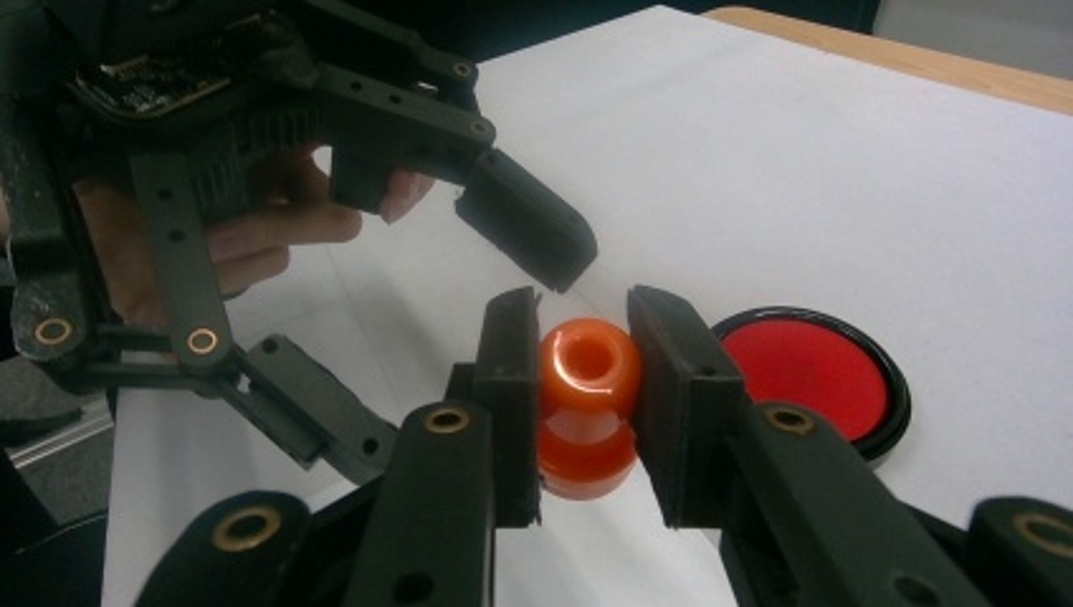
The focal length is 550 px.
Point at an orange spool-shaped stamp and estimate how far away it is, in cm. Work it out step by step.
Location: (590, 357)
Edges: (590, 319), (590, 496)
Apparent span = 496 - 319 = 177 px
True span ≈ 3.2 cm
Distance = focal length * true span / apparent span = 550 * 3.2 / 177 = 9.9 cm
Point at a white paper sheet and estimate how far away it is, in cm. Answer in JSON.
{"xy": [788, 175], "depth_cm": 30.0}
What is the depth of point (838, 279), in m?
0.24
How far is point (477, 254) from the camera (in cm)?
28.5
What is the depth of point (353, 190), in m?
0.16
